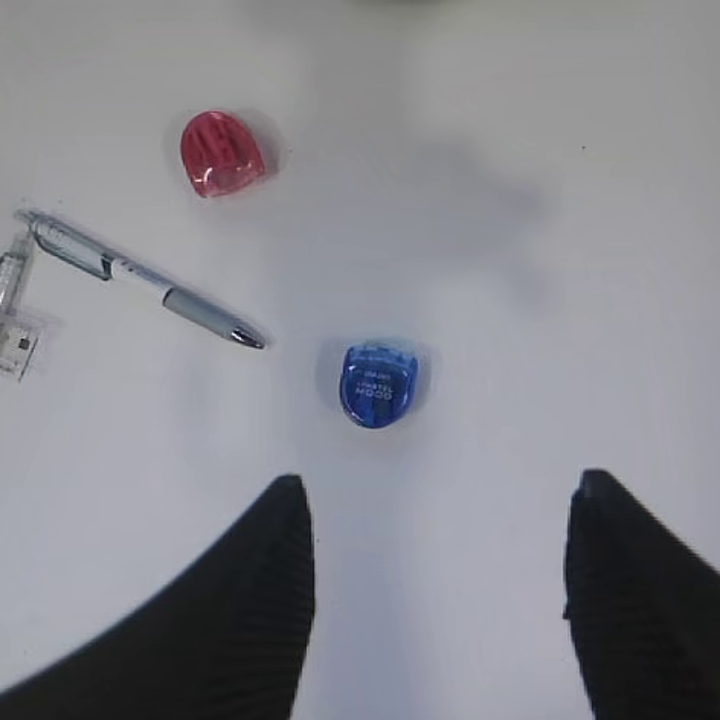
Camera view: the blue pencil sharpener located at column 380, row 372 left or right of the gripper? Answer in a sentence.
With respect to the fingers, the blue pencil sharpener located at column 380, row 372 is located on the left.
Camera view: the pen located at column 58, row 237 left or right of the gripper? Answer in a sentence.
With respect to the fingers, the pen located at column 58, row 237 is located on the left.
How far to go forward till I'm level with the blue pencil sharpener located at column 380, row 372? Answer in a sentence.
To be level with the blue pencil sharpener located at column 380, row 372, the gripper must still advance 23.2 cm.
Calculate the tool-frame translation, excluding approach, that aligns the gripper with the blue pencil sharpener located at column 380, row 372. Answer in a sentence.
The in-plane displacement from the gripper axis to the blue pencil sharpener located at column 380, row 372 amounts to 2.3 cm to the left and 9.7 cm down.
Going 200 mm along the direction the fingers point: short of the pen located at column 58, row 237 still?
yes
